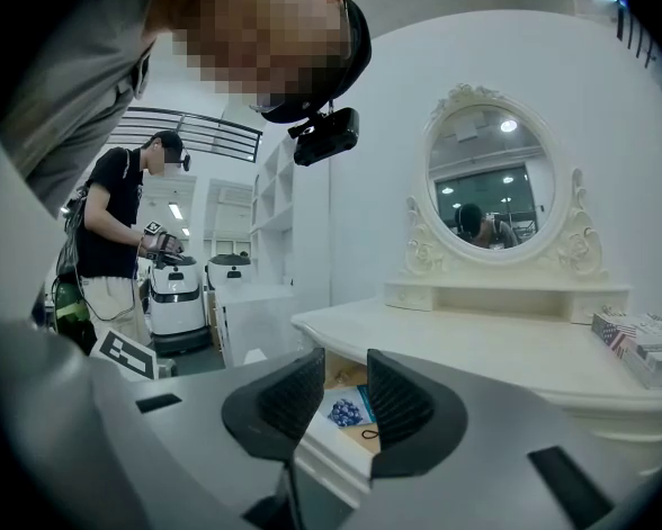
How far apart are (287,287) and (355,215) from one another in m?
0.614

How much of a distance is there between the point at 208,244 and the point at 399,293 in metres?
5.067

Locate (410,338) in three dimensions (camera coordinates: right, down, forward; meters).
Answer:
(0.154, 0.145, 0.297)

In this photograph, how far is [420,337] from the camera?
0.297 m

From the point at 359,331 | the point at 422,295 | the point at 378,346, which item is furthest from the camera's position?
the point at 422,295

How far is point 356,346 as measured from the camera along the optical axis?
0.926 ft

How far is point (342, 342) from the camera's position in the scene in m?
0.302

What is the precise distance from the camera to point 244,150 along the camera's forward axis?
105.26 inches

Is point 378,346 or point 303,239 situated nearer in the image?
point 378,346

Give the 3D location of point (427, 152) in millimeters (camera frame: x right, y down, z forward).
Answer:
(377, -457, 548)

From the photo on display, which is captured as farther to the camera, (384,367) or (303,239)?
(303,239)

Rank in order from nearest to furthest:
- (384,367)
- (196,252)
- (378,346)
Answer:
(384,367)
(378,346)
(196,252)

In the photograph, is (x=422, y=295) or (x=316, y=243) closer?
(x=422, y=295)

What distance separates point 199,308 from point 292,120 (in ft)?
6.896

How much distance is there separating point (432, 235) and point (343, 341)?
476 millimetres

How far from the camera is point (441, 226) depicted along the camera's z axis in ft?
1.668

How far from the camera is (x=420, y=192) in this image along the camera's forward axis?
564 millimetres

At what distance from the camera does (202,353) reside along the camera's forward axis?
1.360 metres

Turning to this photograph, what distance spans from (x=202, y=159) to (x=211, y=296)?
7.427ft

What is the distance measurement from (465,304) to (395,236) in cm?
38.2

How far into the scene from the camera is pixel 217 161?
2285mm

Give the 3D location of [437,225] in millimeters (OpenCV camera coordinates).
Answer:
(367, -139, 518)

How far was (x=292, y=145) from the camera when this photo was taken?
106.3cm
